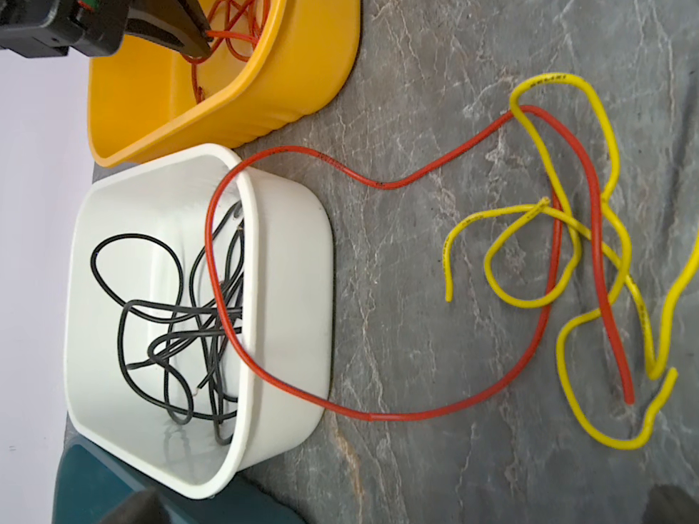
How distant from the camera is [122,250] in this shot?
0.409 metres

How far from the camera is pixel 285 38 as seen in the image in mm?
226

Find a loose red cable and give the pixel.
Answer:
(443, 411)

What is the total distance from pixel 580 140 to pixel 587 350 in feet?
0.249

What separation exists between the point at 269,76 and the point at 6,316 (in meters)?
0.487

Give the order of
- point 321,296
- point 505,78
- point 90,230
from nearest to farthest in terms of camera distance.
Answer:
1. point 505,78
2. point 321,296
3. point 90,230

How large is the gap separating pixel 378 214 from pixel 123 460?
0.211 metres

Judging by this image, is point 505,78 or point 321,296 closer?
point 505,78

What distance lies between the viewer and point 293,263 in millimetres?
242

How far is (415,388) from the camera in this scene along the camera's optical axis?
0.232 meters

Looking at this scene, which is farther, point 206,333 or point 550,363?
point 206,333

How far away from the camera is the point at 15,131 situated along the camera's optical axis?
554 millimetres

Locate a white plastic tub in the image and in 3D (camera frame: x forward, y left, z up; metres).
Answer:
[288, 268], at (0.240, 0.028, -0.002)

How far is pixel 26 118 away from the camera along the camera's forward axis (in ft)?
1.836

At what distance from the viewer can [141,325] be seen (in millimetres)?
416

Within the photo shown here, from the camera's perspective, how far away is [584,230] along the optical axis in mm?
175

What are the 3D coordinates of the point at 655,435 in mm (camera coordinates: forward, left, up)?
(158, -106, -56)

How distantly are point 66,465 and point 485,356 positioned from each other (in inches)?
12.87

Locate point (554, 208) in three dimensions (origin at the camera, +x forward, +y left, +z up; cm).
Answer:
(18.6, -8.3, 2.0)
